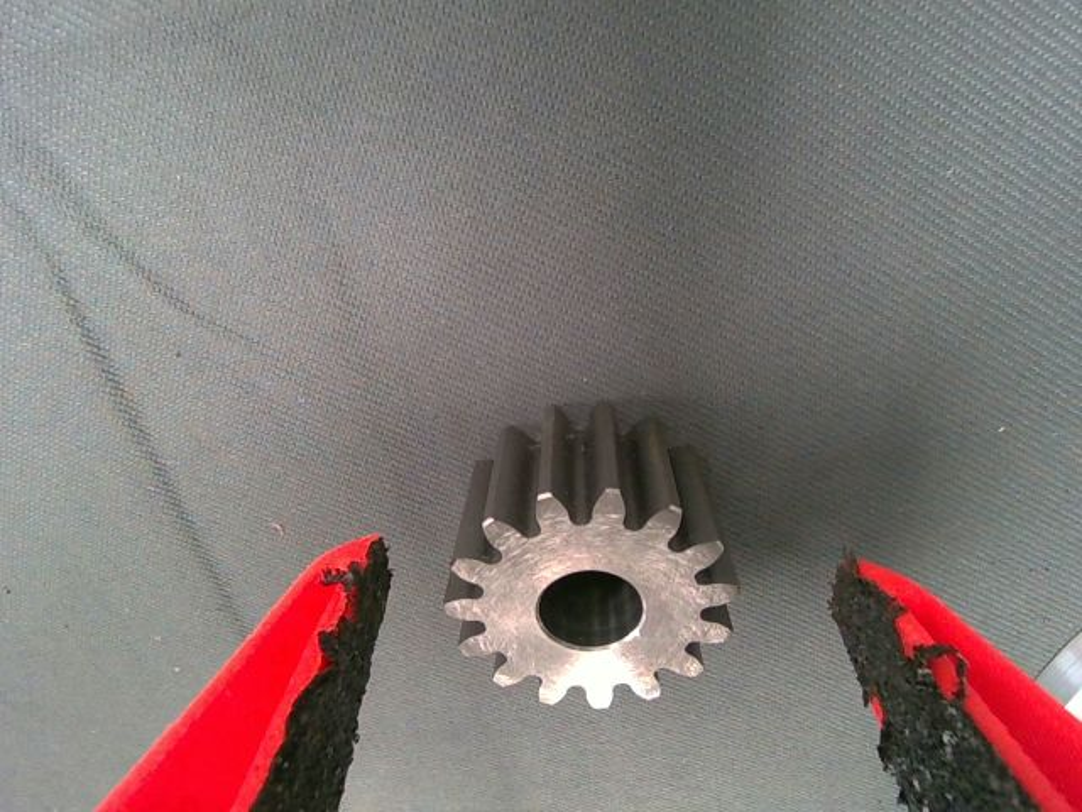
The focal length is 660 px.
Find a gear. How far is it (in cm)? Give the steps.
Position in the image: (644, 587)
Opposite edges: (460, 530), (737, 586)
Apparent size = sqrt((737 - 460)**2 + (586 - 530)**2) = 283 px
Actual size ~ 4.1 cm
Depth = focal length * actual size / apparent size = 660 * 4.1 / 283 = 9.6 cm
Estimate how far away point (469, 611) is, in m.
0.097
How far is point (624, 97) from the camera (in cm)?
8.8
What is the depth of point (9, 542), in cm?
12.7
